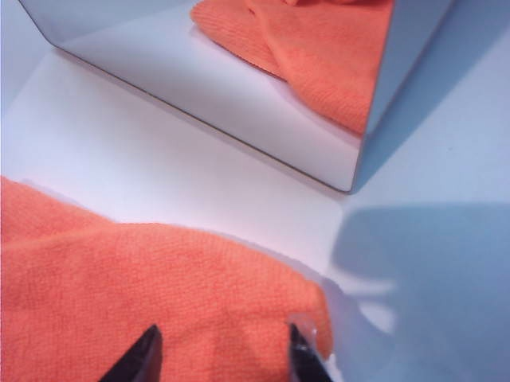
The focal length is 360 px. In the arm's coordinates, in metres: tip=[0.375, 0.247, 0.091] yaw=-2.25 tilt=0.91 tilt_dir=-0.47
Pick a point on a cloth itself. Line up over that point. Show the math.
Cloth itself: pixel (89, 280)
Where the gripper would land: (257, 327)
Error right in the picture ≈ -0.074 m
Error up in the picture ≈ 0.016 m
Picture right, in the arm's axes = (cos(yaw), sin(yaw)) = (cos(-2.25), sin(-2.25)) = (-0.628, -0.778)
Picture up, in the arm's axes = (-sin(yaw), cos(yaw)) = (0.778, -0.628)
Move = error right × picture right + error up × picture up = -0.074 × (-0.628, -0.778) + 0.016 × (0.778, -0.628) = (0.059, 0.048) m
Goal = tip + move = (0.375, 0.247) + (0.059, 0.048) = (0.434, 0.295) m
Length of the move = √(0.059² + 0.048²) = 0.076 m
Lined up before moving (within 0.02 m)? 0.076 ≥ 0.02, so no
